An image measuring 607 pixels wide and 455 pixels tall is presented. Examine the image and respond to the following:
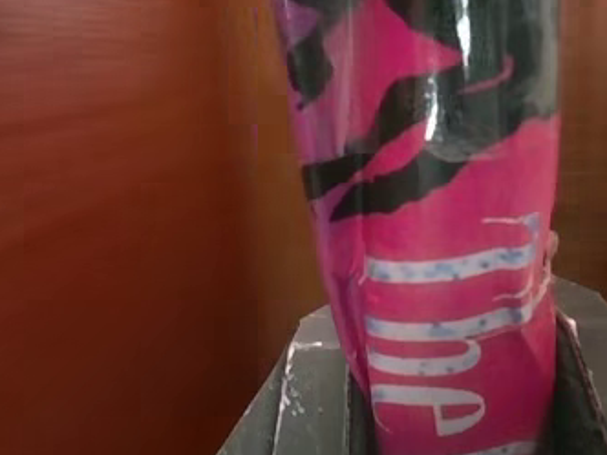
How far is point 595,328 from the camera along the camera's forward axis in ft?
0.242

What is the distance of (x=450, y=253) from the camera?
59mm

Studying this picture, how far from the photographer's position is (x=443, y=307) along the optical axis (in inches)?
2.36

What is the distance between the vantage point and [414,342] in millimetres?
62

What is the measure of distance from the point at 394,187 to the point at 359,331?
0.015 metres

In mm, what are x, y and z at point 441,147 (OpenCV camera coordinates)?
(11, -6, 58)

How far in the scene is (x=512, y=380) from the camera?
6.2 centimetres

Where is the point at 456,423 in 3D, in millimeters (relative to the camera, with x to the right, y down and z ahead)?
(14, 18, 63)

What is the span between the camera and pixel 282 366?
7.4 centimetres

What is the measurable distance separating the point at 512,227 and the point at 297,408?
1.04 inches

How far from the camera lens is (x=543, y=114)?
0.196ft

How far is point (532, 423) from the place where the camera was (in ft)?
0.211

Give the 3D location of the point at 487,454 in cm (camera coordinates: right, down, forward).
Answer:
(1.7, 2.1, 6.4)

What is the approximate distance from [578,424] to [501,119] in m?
0.029

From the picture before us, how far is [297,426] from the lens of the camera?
66mm
